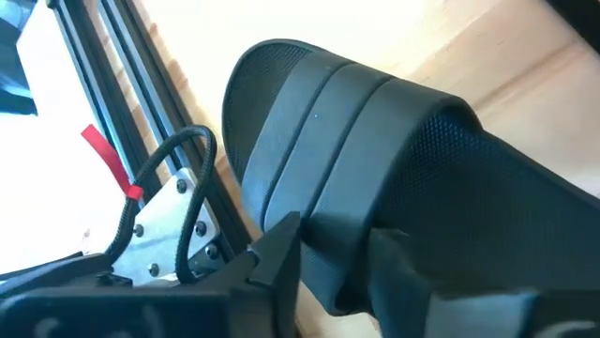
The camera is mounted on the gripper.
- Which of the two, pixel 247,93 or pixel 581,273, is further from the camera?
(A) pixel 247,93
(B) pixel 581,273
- A
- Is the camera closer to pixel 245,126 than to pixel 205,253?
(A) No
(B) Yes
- B
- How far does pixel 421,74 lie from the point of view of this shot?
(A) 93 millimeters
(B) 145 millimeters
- B
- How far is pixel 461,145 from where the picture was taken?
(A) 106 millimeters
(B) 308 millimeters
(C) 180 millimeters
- A
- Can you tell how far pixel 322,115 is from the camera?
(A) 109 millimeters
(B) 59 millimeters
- A
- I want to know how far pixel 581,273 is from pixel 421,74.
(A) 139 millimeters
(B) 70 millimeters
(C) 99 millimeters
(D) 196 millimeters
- C
